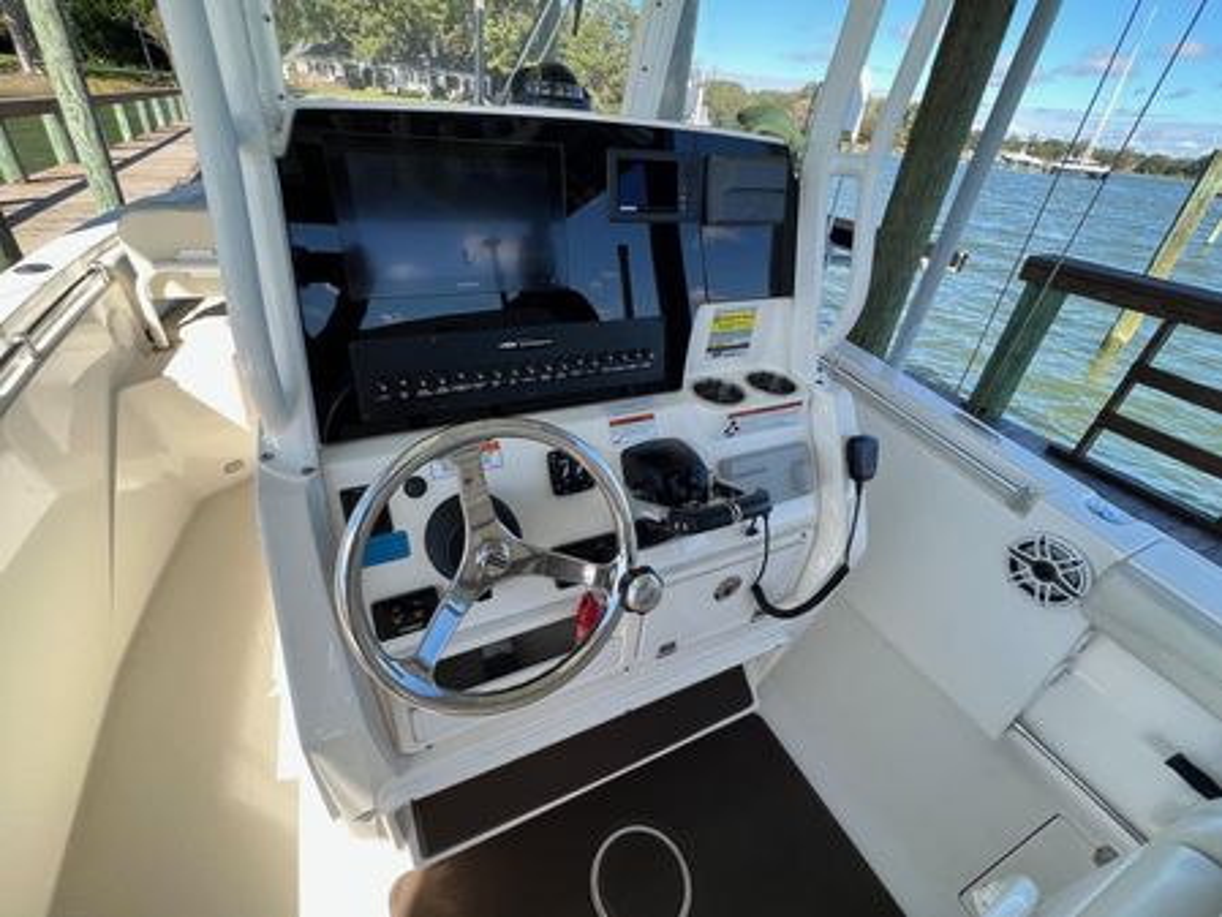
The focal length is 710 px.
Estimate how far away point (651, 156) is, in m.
1.044
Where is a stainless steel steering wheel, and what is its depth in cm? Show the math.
Location: (488, 570)
Opposite edges: (347, 643), (627, 496)
Size in the image = √((627 − 347)² + (643 − 496)²) = 316 px
Actual size ≈ 38.0 cm
Depth = focal length × actual size ÷ size in the image = 710 × 38.0 ÷ 316 = 85.4 cm
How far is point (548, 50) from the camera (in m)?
1.204
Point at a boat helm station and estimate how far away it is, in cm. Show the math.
Location: (548, 417)
Opposite edges: (532, 112), (564, 733)
Size in the image = √((564 − 532)² + (733 − 112)²) = 622 px
Actual size ≈ 88.3 cm
Depth = focal length × actual size ÷ size in the image = 710 × 88.3 ÷ 622 = 100.8 cm
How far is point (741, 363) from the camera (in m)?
1.275
